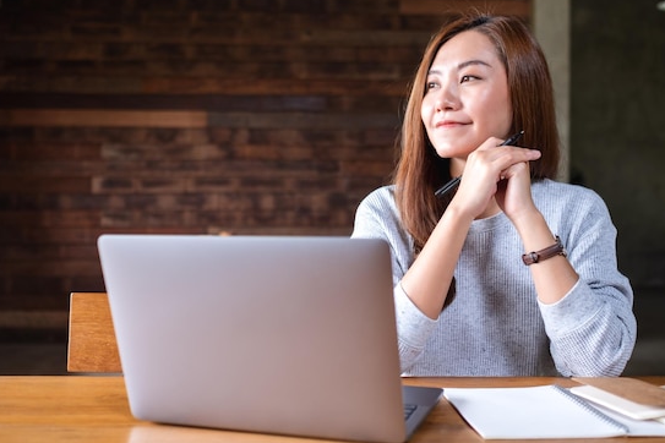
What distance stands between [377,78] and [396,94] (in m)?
0.19

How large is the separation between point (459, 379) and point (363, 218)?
0.57 metres

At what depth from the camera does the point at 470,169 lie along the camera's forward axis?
1422 mm

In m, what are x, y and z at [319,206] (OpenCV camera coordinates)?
(-0.10, -0.12, 5.73)

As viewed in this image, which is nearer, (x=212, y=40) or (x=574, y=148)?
(x=212, y=40)

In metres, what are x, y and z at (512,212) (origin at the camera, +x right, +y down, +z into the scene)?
(0.34, -0.02, 1.42)

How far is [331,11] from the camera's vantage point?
18.5 feet

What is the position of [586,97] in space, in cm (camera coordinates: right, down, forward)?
(379, -186, 1106)

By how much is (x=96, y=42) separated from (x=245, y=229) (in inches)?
70.3

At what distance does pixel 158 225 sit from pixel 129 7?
1644mm

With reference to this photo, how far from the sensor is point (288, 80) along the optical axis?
5.65m

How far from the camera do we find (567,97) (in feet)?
18.0

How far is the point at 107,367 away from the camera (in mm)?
1511

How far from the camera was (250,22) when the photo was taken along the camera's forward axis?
5.60 metres

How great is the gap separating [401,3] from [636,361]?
312 cm

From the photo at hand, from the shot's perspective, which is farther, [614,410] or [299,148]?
[299,148]

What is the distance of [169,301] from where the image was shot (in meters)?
0.89

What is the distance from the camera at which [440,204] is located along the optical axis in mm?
1700

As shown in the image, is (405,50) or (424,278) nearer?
(424,278)

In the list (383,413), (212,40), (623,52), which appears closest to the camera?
(383,413)

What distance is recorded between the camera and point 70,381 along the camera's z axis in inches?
49.2

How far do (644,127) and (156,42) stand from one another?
319 inches

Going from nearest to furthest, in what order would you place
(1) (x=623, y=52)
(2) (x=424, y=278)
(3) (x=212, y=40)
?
(2) (x=424, y=278), (3) (x=212, y=40), (1) (x=623, y=52)
